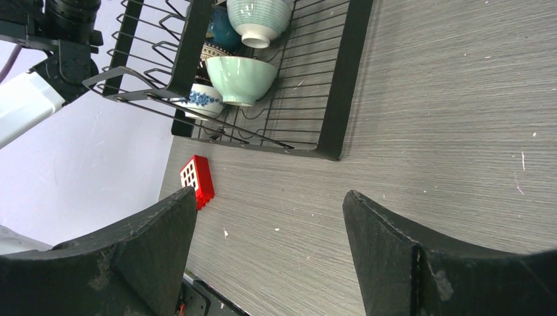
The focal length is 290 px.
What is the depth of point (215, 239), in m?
0.54
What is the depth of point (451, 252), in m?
0.07
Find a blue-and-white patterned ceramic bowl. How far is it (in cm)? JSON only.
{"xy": [205, 98], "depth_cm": 51.8}
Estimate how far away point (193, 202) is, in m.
0.14
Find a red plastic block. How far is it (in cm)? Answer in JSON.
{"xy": [194, 172], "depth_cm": 58.3}
